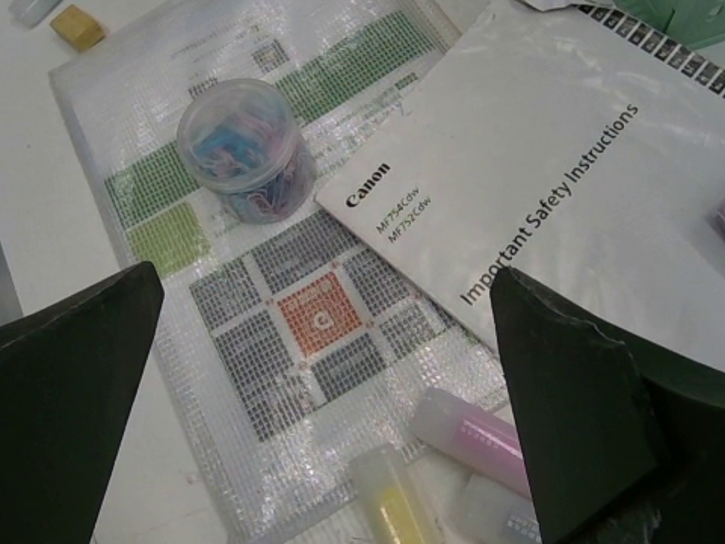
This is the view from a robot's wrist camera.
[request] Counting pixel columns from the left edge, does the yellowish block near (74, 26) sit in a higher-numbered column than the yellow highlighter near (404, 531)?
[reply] no
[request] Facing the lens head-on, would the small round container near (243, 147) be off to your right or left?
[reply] right
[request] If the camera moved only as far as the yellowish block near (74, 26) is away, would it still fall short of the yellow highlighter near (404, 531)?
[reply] no
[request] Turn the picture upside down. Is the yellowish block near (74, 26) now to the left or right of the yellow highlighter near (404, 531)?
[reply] right
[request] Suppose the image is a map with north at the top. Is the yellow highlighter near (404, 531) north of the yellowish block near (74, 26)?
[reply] no
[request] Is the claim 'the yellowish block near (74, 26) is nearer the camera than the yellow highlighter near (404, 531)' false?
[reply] yes
